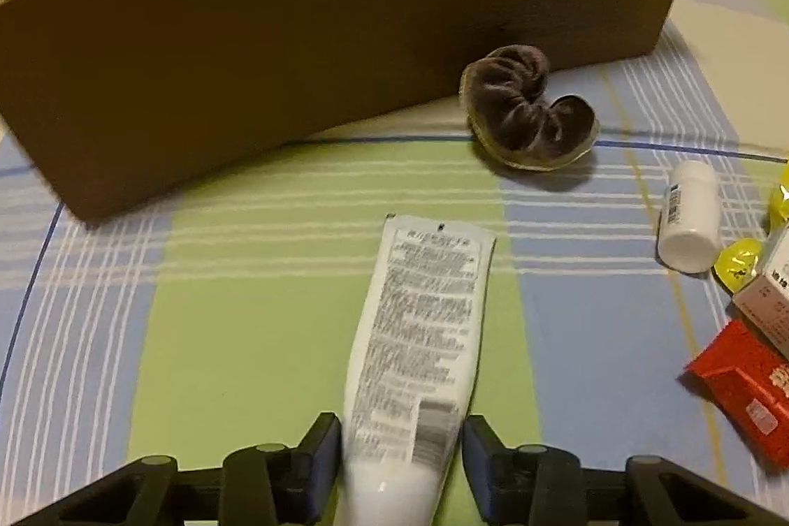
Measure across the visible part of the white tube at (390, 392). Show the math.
Real size: about 3.8 cm
Edge pixels: (346, 386), (468, 404)
Size in the image = sqrt((468 - 346)^2 + (404 - 386)^2) = 123 px
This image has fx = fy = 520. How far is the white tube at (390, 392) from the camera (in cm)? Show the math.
Depth = focal length * real size / size in the image = 520 * 3.8 / 123 = 16.1 cm
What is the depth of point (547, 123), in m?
0.20
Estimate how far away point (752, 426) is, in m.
0.16
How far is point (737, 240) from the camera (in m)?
0.21
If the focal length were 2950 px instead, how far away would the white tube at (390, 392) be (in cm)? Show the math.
Depth = focal length * real size / size in the image = 2950 * 3.8 / 123 = 91.1 cm
